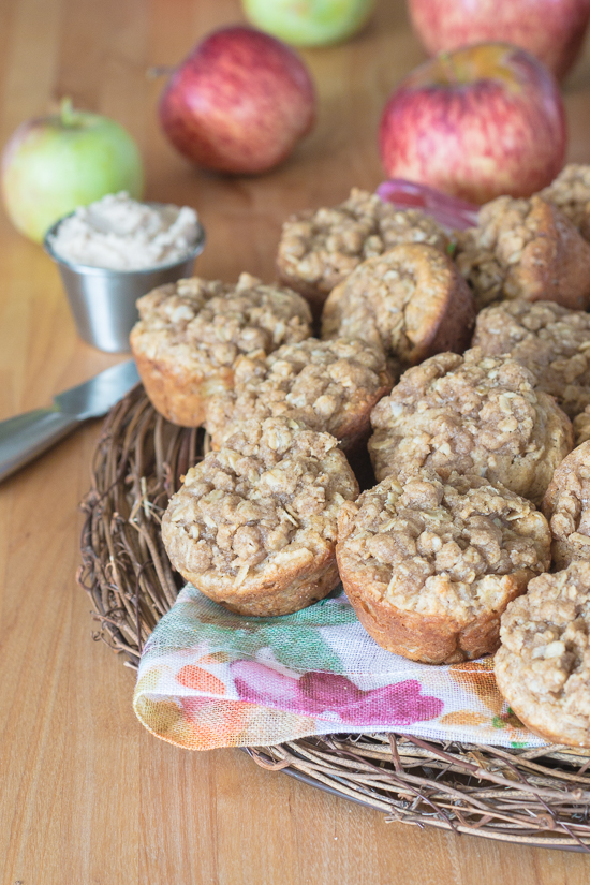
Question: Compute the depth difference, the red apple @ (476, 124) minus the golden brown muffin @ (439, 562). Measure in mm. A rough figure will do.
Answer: 244

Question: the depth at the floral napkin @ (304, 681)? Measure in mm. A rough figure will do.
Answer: 418

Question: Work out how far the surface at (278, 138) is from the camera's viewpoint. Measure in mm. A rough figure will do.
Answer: 748

